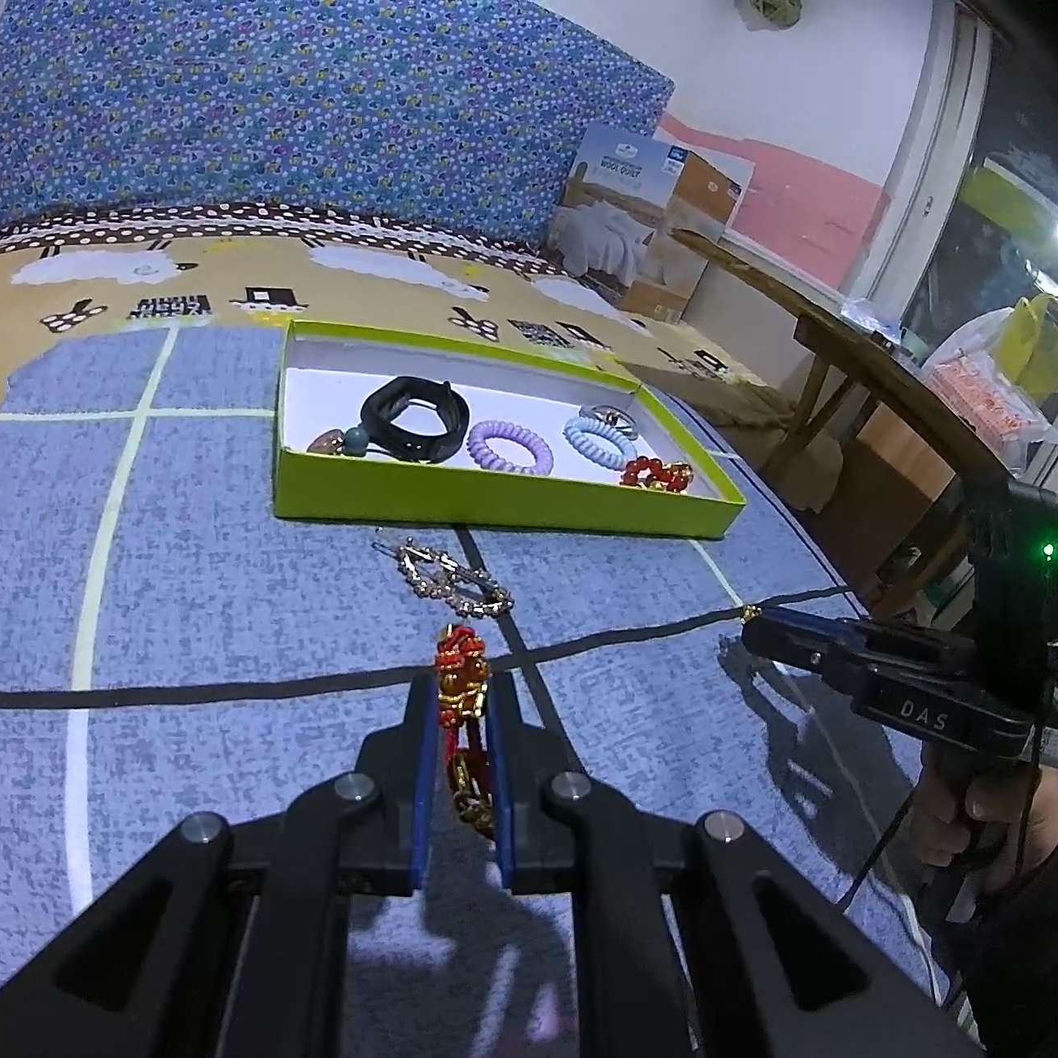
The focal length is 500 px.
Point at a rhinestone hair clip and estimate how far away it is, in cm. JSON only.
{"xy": [454, 580], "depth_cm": 20.6}
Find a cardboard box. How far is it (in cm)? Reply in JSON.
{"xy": [653, 232], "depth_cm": 101.1}
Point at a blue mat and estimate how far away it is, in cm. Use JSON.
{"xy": [222, 586], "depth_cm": 16.9}
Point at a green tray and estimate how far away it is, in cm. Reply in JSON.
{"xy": [507, 509], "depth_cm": 23.0}
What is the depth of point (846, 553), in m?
1.016
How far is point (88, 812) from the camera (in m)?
0.097
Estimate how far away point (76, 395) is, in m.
0.217
